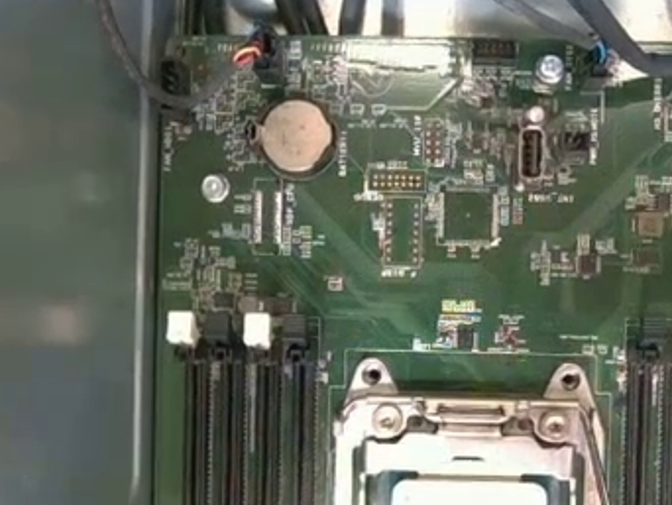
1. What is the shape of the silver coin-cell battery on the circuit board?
Round and flat, like a disc
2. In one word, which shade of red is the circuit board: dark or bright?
Green
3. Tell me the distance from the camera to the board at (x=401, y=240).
22.2 cm
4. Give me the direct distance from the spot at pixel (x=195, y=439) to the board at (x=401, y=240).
8.1 cm
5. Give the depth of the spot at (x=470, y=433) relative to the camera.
20.8 cm
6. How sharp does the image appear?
Somewhat soft and slightly blurry
